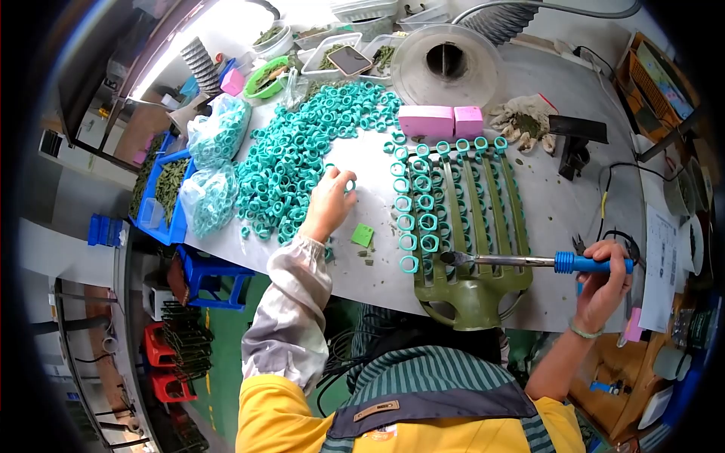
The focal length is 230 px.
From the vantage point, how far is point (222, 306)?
129.9cm

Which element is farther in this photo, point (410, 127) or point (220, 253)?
point (220, 253)

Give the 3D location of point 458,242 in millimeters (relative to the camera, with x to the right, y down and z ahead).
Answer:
(137, 8, 358)

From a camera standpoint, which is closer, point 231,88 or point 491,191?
point 491,191

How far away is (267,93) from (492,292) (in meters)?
0.856

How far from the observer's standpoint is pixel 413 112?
0.402m

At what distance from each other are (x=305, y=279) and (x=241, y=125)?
0.535 metres

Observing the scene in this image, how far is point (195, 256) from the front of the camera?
1023 millimetres

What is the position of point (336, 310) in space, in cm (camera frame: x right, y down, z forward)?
(-19.2, 37.6, 115.4)

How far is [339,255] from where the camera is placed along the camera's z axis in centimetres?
46.3

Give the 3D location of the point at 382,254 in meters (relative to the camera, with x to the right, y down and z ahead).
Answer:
(0.017, 0.032, 0.439)

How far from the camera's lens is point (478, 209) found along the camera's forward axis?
36.5 centimetres

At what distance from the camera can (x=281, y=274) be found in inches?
12.87

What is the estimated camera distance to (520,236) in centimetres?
33.4

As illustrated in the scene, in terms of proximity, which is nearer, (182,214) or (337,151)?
(337,151)

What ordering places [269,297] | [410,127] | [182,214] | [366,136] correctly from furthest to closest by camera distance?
[182,214] > [366,136] > [410,127] > [269,297]

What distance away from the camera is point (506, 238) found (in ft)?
1.121

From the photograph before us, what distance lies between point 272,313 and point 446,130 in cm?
46.5

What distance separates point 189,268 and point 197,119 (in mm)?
898

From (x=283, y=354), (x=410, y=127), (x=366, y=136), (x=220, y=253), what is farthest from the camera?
(x=220, y=253)

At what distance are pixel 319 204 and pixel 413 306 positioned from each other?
0.786 ft

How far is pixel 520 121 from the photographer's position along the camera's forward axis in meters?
0.397

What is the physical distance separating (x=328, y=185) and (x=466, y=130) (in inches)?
11.42
